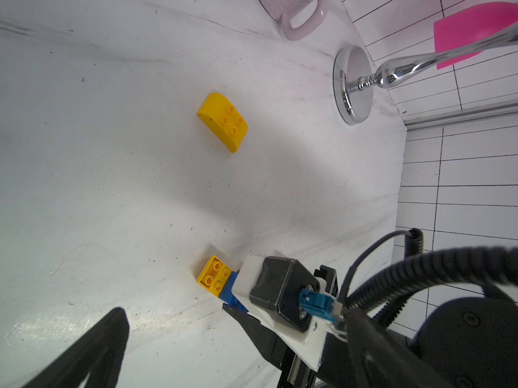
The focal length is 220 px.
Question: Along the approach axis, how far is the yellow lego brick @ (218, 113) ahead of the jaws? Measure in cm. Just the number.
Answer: 19.6

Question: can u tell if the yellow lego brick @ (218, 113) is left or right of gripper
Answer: left

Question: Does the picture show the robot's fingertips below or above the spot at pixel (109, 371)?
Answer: above

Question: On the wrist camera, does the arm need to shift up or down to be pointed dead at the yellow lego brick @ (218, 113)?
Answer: up

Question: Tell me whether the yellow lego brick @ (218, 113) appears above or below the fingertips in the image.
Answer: above

